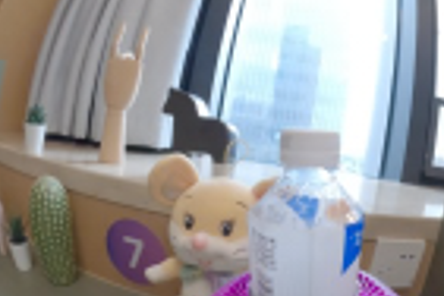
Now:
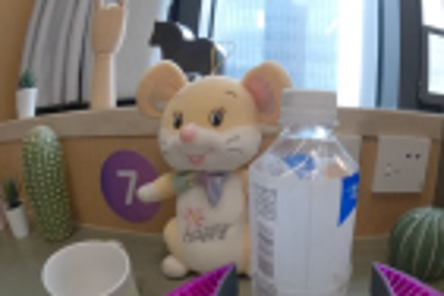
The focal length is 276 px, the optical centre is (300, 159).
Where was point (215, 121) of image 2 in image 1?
[225, 231]
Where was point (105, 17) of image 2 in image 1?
[120, 68]
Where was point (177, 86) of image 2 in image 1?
[190, 181]
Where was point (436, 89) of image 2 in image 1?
[440, 164]
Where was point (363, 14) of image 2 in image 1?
[377, 80]
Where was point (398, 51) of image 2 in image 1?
[407, 123]
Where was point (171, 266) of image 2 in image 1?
out of view
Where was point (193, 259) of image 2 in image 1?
out of view
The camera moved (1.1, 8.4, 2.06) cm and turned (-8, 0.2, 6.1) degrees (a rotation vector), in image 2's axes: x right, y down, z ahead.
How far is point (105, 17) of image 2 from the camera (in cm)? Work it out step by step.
Match in image 1: (120, 68)
Lens distortion: too large to triangulate
Depth by eye ≈ 37.9 cm
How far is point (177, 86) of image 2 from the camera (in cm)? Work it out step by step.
Match in image 1: (190, 181)
Lens distortion: too large to triangulate
Depth by eye ≈ 30.1 cm
